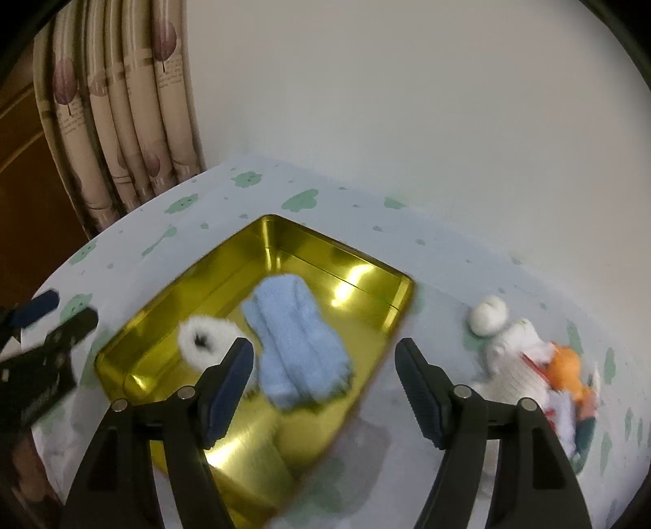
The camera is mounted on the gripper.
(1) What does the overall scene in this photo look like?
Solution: A shiny gold tray holding a fluffy blue bundle and a fluffy white roll sits on a pale surface with a green pattern. To its right is a pile of rolled or bundled soft items in white, orange and other colours. Dark gripper jaws reach in from the bottom, with a plain pale wall and a patterned curtain behind.
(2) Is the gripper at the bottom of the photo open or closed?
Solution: It is open.
(3) depth of the spot at x=329, y=125
Report lengths in metres.
Solution: 0.364
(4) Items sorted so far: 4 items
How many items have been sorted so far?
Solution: So far, 4 items have been sorted.
(5) Where along the depth axis is the gold metal tin at x=285, y=240, counting from the camera, in metres?
Solution: 0.276
